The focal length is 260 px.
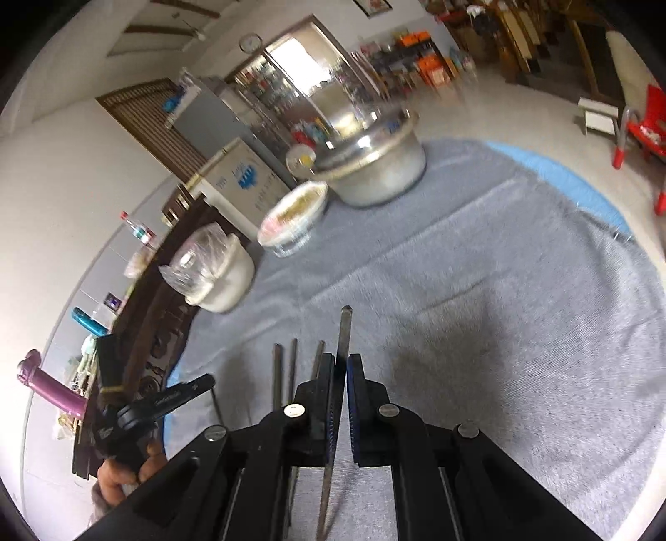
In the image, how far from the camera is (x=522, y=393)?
150 millimetres

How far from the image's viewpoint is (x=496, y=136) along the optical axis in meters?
1.25

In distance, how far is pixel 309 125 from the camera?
3459mm

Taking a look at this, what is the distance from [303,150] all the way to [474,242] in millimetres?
2489

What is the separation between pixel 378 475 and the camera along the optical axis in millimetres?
179

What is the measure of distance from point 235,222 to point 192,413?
1.55 metres

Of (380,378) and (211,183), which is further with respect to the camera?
(211,183)

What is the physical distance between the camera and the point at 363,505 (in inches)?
6.58

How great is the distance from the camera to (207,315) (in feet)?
1.92

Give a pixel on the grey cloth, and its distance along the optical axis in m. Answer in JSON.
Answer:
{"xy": [500, 291], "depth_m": 0.208}

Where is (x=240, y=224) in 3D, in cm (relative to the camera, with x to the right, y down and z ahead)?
(-69.7, -49.7, 170.6)

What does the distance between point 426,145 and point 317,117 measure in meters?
4.16

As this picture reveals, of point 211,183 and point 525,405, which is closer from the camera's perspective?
point 525,405

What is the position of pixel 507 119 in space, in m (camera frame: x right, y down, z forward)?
(1.292, -1.323, 1.277)

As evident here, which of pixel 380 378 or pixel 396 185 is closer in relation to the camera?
pixel 380 378

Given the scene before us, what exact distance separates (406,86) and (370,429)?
4391 millimetres

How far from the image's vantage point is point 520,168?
0.26 meters

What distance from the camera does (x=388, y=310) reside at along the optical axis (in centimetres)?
27.9

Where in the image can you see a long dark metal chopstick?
[344,333]
